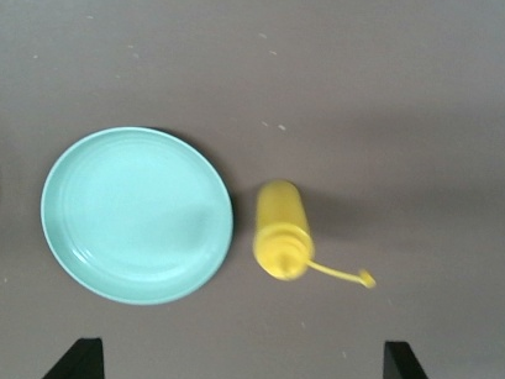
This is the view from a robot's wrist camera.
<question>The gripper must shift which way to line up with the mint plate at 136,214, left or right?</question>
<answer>Left.</answer>
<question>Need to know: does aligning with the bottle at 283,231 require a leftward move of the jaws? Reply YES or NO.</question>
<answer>NO.</answer>
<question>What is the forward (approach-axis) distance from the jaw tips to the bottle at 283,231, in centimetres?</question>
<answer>22 cm.</answer>
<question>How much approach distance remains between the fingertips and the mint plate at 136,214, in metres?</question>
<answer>0.36 m.</answer>
